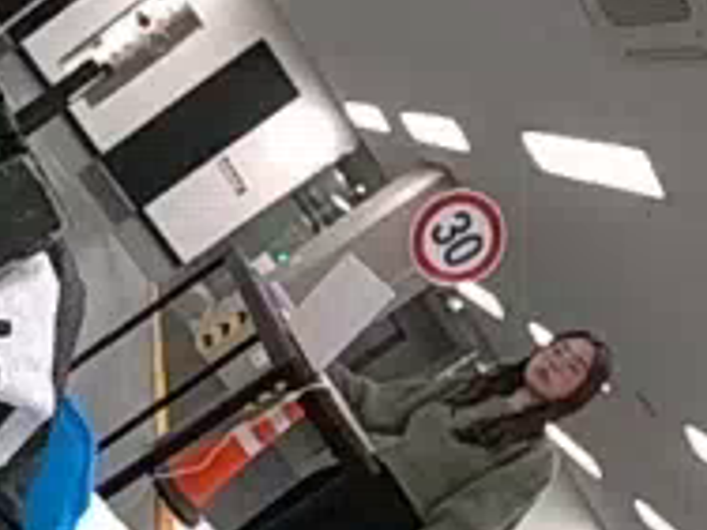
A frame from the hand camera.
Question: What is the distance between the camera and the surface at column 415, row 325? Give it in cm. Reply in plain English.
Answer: 799cm or so.

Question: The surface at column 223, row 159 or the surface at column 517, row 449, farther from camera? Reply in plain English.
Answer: The surface at column 223, row 159 is farther.

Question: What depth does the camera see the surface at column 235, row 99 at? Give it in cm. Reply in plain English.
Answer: It's 719cm away.

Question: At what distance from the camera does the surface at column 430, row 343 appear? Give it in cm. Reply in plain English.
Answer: About 801cm.

